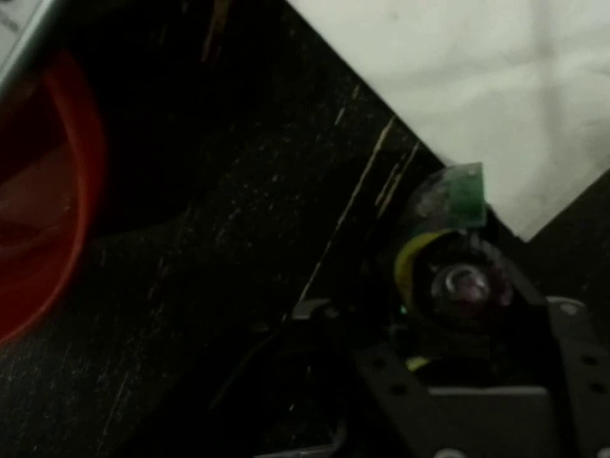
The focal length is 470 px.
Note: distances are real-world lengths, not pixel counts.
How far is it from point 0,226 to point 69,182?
30 mm

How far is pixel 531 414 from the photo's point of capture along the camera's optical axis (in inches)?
3.41

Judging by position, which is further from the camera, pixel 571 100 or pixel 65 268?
pixel 571 100

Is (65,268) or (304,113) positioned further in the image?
(304,113)

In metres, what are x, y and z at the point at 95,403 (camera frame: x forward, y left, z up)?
(0.208, 0.090, -0.075)

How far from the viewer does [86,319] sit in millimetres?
192

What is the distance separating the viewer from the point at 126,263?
0.182 metres

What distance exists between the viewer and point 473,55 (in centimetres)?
15.4

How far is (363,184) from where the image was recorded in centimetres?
17.2

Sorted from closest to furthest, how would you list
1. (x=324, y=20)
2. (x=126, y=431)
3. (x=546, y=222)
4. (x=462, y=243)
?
1. (x=462, y=243)
2. (x=324, y=20)
3. (x=546, y=222)
4. (x=126, y=431)

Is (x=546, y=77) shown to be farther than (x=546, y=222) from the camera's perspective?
No

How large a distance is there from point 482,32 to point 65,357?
0.202 meters

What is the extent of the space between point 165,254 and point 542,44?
0.506ft

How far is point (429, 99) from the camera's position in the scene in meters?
0.159

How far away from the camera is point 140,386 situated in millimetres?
205

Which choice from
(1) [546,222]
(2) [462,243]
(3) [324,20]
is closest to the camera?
(2) [462,243]

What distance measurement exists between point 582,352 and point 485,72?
10.1 centimetres

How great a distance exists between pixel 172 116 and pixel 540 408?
13.7 centimetres

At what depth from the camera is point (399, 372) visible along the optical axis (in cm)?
9.2

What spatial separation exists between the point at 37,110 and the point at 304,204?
8.8cm

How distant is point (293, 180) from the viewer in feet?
0.561

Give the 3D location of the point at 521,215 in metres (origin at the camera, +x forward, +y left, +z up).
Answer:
(0.177, -0.085, 0.005)

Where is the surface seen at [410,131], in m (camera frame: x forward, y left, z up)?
(0.165, -0.038, 0.035)
